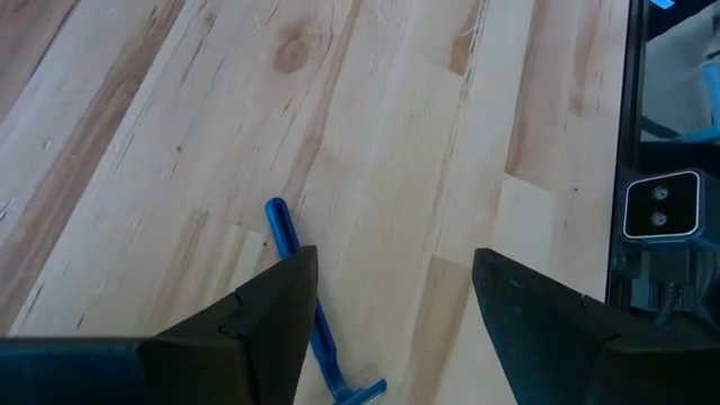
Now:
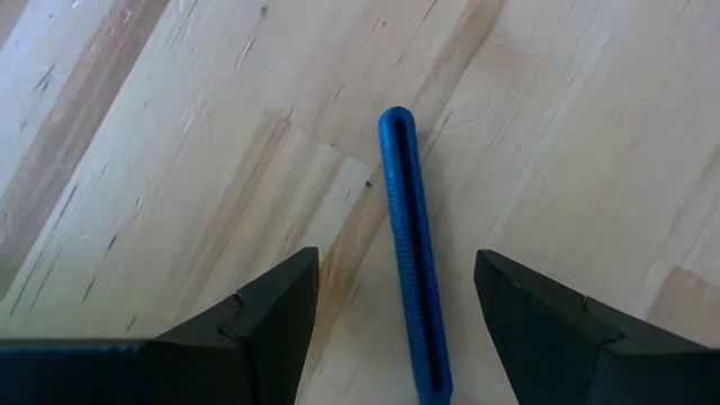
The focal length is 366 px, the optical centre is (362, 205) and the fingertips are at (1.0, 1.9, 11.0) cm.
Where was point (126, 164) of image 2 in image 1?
[84, 264]
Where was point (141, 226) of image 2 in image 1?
[104, 303]
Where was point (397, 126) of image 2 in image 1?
[277, 207]
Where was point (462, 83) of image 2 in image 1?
[309, 178]
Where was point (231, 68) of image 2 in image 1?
[161, 185]
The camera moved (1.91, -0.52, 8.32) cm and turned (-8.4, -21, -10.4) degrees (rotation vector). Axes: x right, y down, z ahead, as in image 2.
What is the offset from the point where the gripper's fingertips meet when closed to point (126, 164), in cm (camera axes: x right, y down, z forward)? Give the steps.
In image 1: (84, 264)
Lens distortion: small
With the camera's turn undone = (84, 264) rotated by (8.4, 21, 10.4) degrees = (255, 173)
Shift in x = 255 - 126 = 129 px
Pixels from centre = 255 - 362 = -107 px
Depth = (focal length · move right - pixels from centre · move ahead) / shift = (366 · 1.91 - (-107) · 8.32) / 129 = (699.06 - (-890.24)) / 129 = 1589.3 / 129 = 12.3 cm
Right of the camera = (x - centre x) · depth / focal length = (126 - 362) · 12.3 / 366 = -7.9 cm
Down from the camera = (y - centre y) · depth / focal length = (164 - 205) · 12.3 / 366 = -1.4 cm
From the fingertips = (right, down, depth) - fingertips = (-7.9, -1.4, 12.3) - (1.0, 1.9, 11.0) = (-8.9, -3.3, 1.3) cm
Between the fingers? no
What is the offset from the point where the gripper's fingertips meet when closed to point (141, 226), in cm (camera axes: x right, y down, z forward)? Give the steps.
In image 1: (104, 303)
Lens distortion: small
With the camera's turn undone = (104, 303) rotated by (8.4, 21, 10.4) degrees = (266, 208)
Shift in x = 266 - 141 = 125 px
Pixels from centre = 266 - 362 = -96 px
Depth = (focal length · move right - pixels from centre · move ahead) / shift = (366 · 1.91 - (-96) · 8.32) / 125 = (699.06 - (-798.72)) / 125 = 1497.78 / 125 = 12.0 cm
Right of the camera = (x - centre x) · depth / focal length = (141 - 362) · 12.0 / 366 = -7.2 cm
Down from the camera = (y - centre y) · depth / focal length = (226 - 205) · 12.0 / 366 = 0.7 cm
From the fingertips = (right, down, depth) - fingertips = (-7.2, 0.7, 12.0) - (1.0, 1.9, 11.0) = (-8.2, -1.2, 1.0) cm
Between the fingers? no
